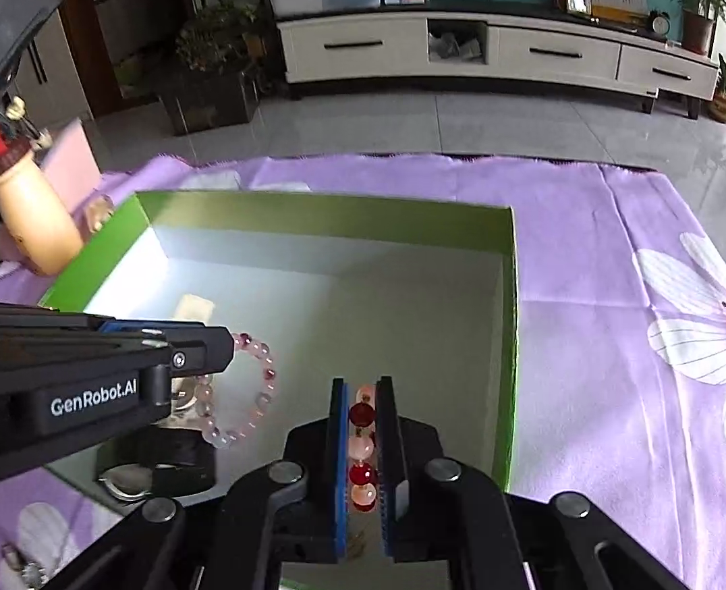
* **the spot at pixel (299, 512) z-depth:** 7.1 centimeters.
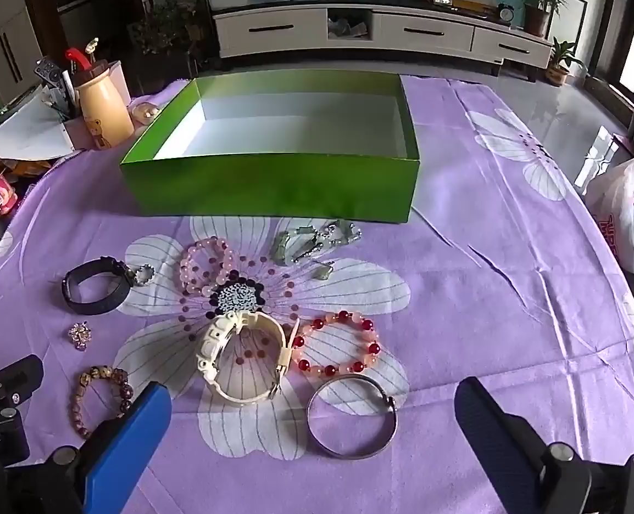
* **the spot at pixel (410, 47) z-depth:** 163.2 centimeters.
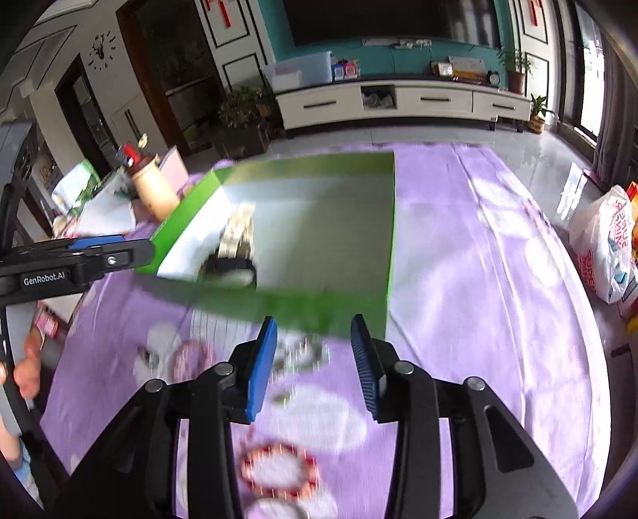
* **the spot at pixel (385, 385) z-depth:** 7.2 centimeters.
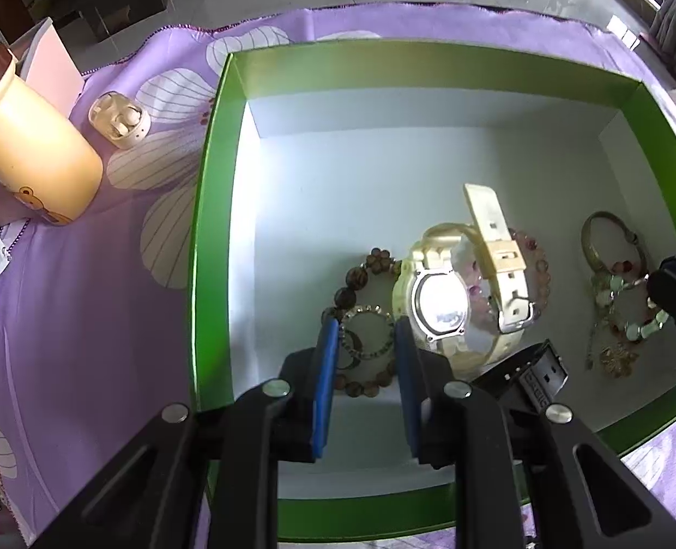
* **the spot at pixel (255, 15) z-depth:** 90.4 centimeters.
